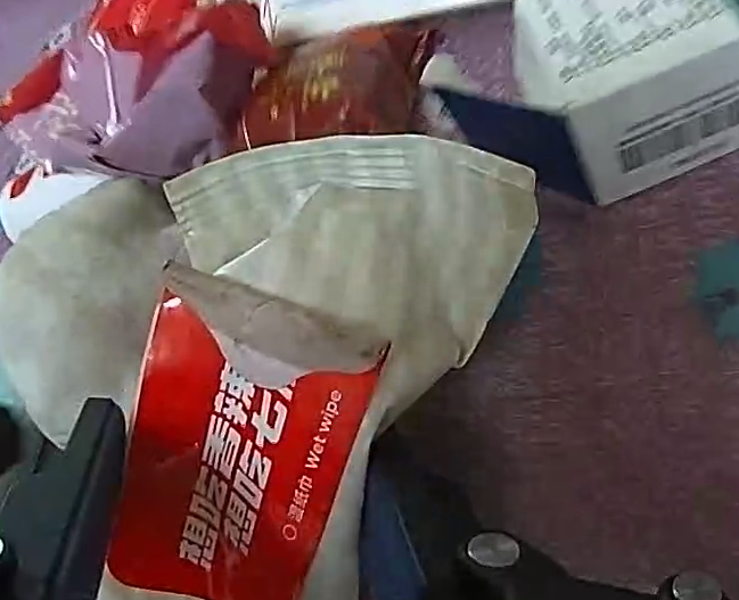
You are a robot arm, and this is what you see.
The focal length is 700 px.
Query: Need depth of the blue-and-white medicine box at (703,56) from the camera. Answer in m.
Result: From the viewpoint of this photo, the blue-and-white medicine box at (703,56) is 0.111 m away.
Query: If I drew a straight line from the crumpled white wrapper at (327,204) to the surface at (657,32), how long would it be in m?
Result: Between the crumpled white wrapper at (327,204) and the surface at (657,32), the distance is 0.071 m.
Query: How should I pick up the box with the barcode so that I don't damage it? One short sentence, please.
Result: Grip it gently by opposite sides so the cardboard isn't crushed.
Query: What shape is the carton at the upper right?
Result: A rectangular box
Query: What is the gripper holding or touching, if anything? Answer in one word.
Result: Packet
